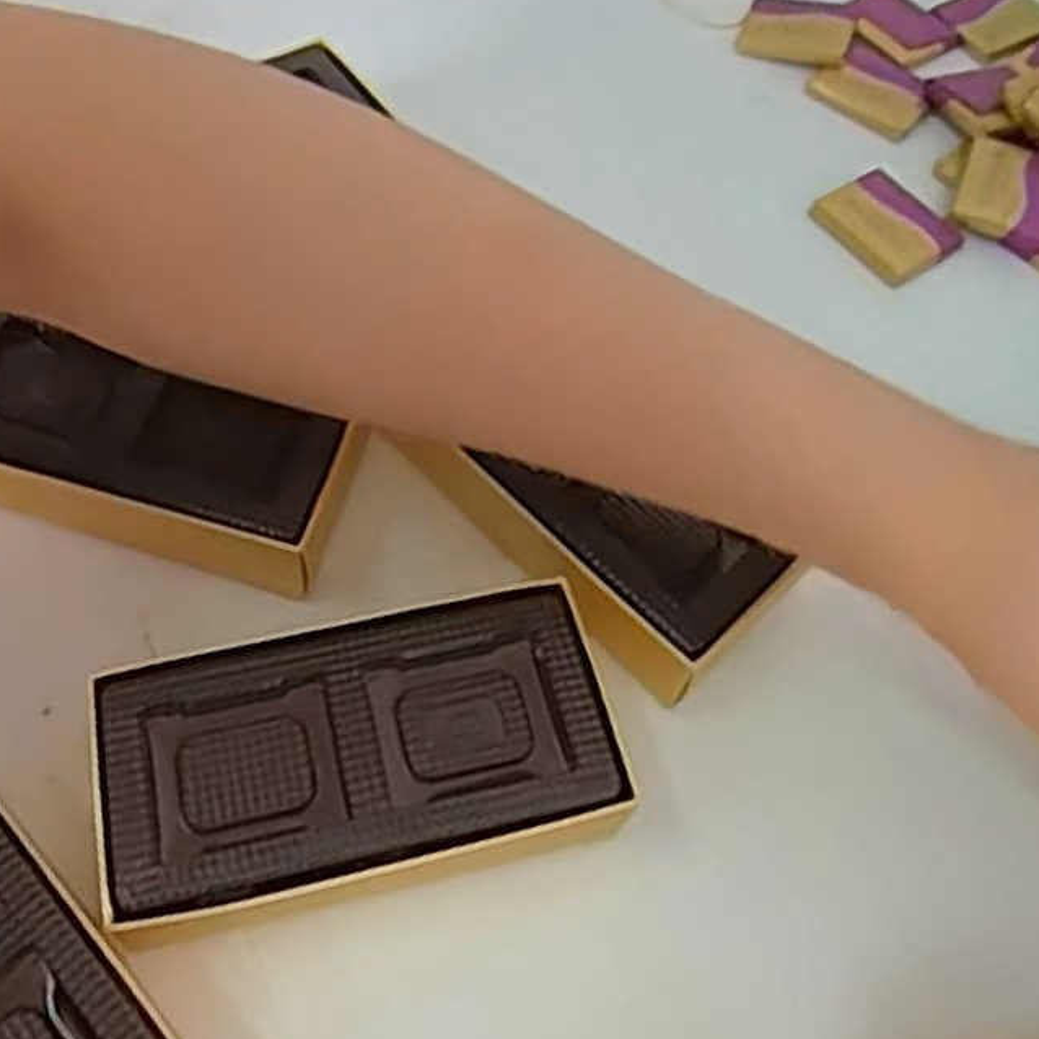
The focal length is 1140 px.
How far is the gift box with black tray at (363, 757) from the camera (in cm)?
26.2
